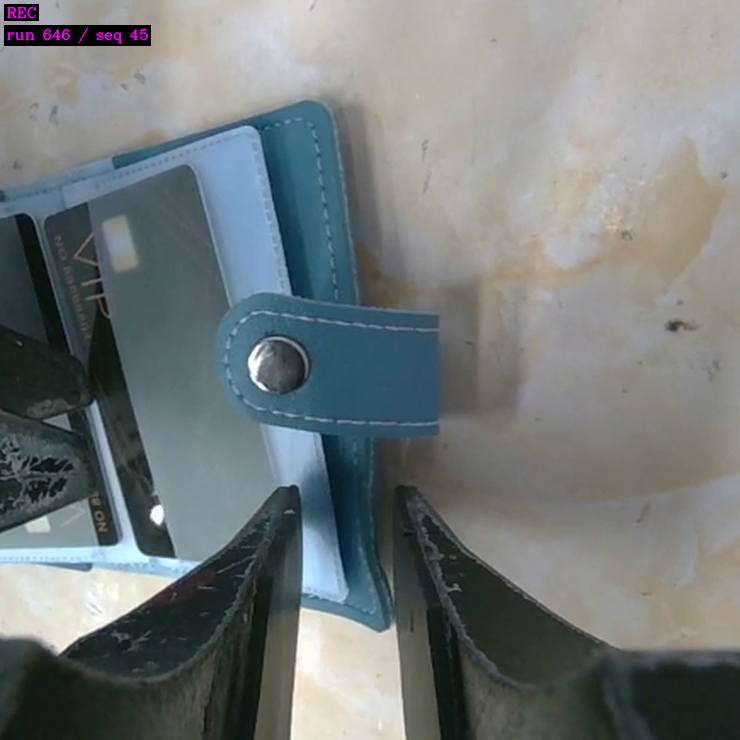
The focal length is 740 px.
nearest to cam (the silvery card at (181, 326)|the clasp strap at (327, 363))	clasp strap
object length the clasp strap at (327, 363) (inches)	1.6
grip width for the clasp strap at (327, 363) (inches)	0.9
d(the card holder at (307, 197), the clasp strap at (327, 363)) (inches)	1.3
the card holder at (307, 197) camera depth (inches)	5.4
